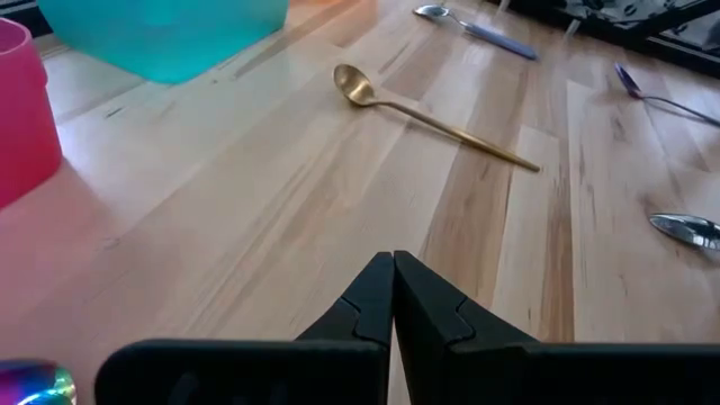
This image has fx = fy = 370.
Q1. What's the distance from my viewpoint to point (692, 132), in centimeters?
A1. approximately 38.3 cm

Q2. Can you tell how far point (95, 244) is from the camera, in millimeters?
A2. approximately 165 mm

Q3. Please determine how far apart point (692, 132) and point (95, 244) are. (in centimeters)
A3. approximately 52.9 cm

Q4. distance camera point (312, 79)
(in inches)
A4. approximately 12.0 in

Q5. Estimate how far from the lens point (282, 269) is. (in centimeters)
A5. approximately 17.6 cm

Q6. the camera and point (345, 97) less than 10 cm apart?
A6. no

